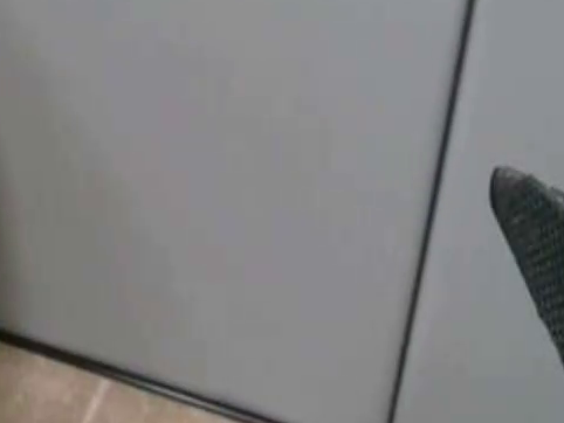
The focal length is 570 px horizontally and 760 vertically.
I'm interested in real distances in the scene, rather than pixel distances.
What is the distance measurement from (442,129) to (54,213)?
467 millimetres

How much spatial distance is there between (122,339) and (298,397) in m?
0.240

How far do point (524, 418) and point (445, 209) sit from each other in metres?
0.219

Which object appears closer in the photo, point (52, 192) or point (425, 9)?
point (425, 9)

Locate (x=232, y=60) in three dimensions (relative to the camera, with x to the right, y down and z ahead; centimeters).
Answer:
(-5.5, -12.2, 60.6)

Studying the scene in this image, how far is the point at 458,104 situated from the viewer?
592mm

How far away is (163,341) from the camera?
74.4 centimetres

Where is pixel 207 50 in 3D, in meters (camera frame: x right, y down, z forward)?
(-0.082, -0.131, 0.605)

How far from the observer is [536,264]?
0.376 ft

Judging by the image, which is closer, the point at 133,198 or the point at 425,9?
the point at 425,9

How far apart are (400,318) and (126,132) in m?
0.354

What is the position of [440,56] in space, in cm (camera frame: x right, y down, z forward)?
(15.0, -11.4, 57.8)

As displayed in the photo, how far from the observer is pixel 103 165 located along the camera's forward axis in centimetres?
66.7

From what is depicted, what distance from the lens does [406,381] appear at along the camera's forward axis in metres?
0.710

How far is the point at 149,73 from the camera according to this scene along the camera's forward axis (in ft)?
2.036

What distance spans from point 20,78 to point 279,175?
323 millimetres

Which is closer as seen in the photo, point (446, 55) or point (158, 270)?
point (446, 55)

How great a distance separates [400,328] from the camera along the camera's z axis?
0.687 metres

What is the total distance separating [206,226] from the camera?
2.217 ft

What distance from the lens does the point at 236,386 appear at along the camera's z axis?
0.749 metres

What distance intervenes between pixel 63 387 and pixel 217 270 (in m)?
0.256
